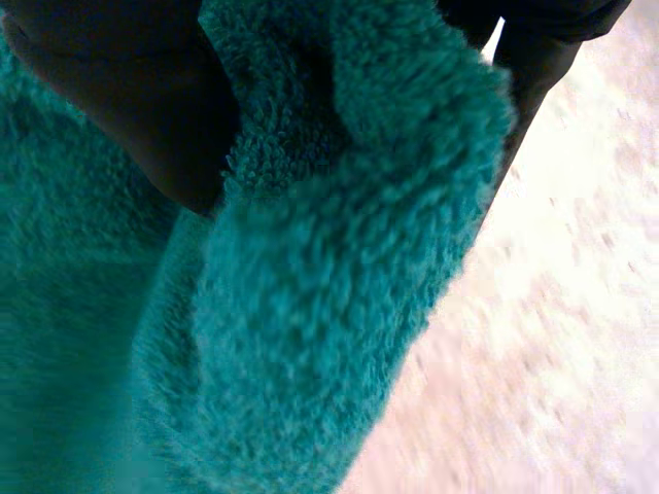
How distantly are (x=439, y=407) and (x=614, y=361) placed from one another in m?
0.268

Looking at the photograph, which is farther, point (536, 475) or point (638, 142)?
point (638, 142)

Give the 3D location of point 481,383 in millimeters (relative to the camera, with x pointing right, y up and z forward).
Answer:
(194, -175, 504)

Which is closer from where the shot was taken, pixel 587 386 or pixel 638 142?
pixel 587 386

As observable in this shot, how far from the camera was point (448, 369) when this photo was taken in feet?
1.650

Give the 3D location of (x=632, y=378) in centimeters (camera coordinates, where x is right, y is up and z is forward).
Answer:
(41.6, -18.3, 54.4)

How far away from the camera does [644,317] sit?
1.911 ft

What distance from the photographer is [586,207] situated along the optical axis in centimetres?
63.9

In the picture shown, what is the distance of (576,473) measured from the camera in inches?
19.11

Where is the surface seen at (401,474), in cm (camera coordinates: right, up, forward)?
(8.4, -25.9, 45.0)

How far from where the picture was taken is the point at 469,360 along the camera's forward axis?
512mm

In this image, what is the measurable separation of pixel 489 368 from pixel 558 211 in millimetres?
283

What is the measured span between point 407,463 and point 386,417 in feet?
0.176

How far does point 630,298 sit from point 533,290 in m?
0.159

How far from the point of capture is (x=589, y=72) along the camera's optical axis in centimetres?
76.1

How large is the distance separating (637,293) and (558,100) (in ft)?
1.162

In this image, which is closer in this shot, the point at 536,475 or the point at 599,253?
the point at 536,475

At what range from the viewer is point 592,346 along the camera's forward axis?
552 mm

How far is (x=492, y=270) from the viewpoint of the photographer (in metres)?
0.565

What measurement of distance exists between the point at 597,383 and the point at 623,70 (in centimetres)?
61.9

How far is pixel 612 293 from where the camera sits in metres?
0.588
